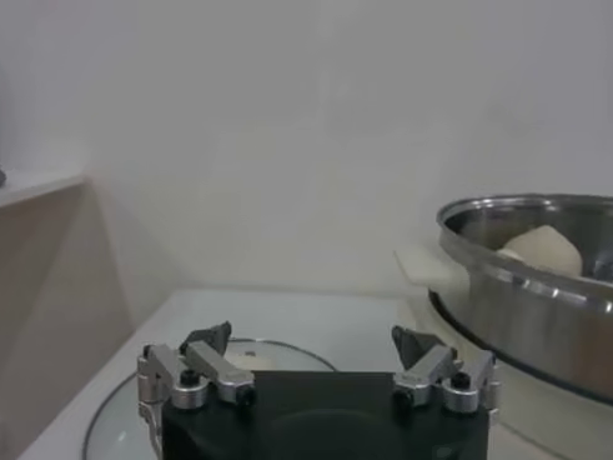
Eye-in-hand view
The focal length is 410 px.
- distance from the surface at (x=160, y=215) to the surface at (x=591, y=396)?
- 64.6 centimeters
- i need the depth for the surface at (x=445, y=283)
- 30.8 centimeters
- Which is more close to camera, the surface at (x=591, y=396) or the surface at (x=301, y=268)?
- The surface at (x=591, y=396)
- Is the gap between the camera and the surface at (x=405, y=143) smaller than 30 centimeters? Answer yes or no.
- No
- Camera-to-surface at (x=543, y=173) range?
- 63.0 centimeters
- From where this photo was taken, how far away is the surface at (x=326, y=296)?
- 70.0 centimeters
- Let me know whether the surface at (x=160, y=215) is farther from the camera than 30 centimeters. Answer yes or no.
- Yes
- What's the length of the vector from the surface at (x=326, y=296) to the surface at (x=445, y=283)?
- 40.5 centimeters
